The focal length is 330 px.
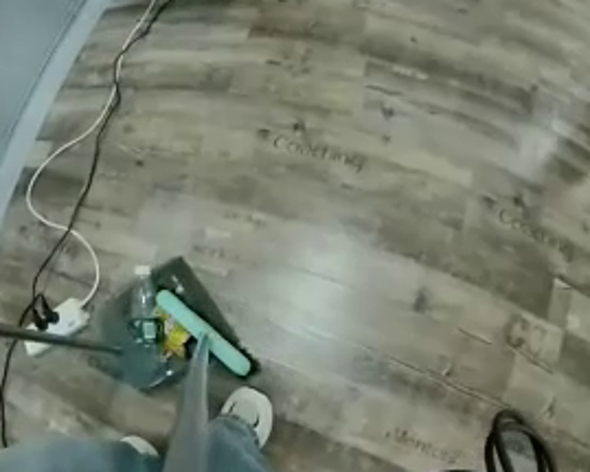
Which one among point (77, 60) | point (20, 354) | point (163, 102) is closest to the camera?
point (20, 354)

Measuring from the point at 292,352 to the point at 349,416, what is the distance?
0.173 m

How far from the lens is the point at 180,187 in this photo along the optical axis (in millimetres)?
788

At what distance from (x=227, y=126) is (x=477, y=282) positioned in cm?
65.3

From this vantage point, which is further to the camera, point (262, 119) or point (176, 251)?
point (262, 119)

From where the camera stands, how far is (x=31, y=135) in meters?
0.877

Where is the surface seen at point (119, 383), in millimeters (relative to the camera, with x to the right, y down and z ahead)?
(-389, 320, 625)

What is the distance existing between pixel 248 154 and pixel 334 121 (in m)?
0.213

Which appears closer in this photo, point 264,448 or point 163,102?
point 264,448

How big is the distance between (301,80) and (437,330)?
0.657 metres

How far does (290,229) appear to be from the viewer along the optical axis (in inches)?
29.36

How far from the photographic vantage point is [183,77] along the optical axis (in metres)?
0.909

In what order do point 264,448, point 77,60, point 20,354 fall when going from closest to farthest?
point 264,448
point 20,354
point 77,60

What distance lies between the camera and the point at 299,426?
0.602m

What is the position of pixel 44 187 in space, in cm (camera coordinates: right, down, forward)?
(-69.5, -19.2, 81.8)

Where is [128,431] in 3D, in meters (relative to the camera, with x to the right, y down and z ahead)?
(-0.359, 0.428, 0.585)

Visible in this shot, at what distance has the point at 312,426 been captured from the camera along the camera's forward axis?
0.603m

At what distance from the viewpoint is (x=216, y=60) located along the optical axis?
0.923 metres

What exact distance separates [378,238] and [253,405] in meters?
0.429

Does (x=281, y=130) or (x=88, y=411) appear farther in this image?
(x=281, y=130)

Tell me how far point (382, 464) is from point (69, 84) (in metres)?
1.371

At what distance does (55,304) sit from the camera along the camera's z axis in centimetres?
69.4

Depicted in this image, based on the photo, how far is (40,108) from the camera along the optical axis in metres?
0.899
